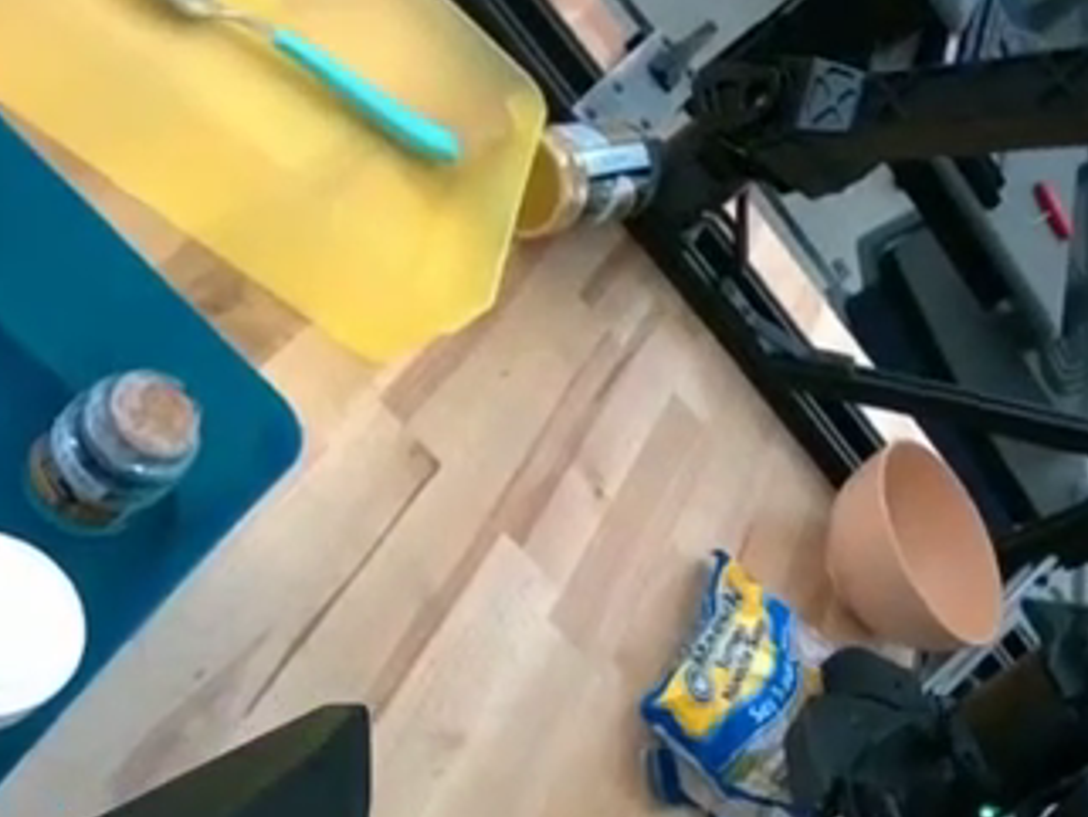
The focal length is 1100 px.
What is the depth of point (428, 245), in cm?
56.9
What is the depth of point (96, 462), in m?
0.350
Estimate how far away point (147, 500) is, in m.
0.369
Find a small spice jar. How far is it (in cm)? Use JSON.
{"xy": [116, 449], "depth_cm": 34.6}
